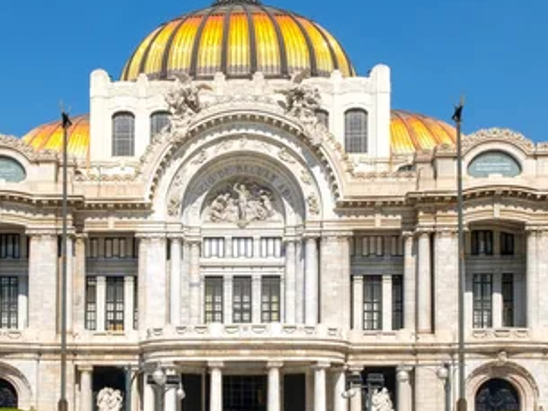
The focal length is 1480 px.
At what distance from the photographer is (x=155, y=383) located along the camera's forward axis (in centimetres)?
7363

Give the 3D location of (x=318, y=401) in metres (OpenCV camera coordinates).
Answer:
(2.40, 10.47, 78.98)

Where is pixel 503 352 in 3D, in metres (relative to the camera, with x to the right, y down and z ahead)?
(12.27, 7.87, 79.18)

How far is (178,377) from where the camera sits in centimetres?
7460

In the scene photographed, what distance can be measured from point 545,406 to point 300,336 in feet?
44.6

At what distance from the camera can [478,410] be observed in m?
79.5

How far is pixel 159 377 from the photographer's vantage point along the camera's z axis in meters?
74.1

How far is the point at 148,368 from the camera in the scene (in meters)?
79.5

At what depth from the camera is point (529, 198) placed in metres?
80.2

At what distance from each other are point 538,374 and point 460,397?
47.5 feet

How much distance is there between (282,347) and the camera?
7734 centimetres

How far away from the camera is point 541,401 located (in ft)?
259

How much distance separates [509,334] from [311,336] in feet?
35.5

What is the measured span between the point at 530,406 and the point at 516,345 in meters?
3.37

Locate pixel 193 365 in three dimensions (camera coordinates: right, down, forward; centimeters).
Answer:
(-428, 848, 7825)

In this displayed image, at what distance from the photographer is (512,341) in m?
79.3

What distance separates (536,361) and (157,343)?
20.3m
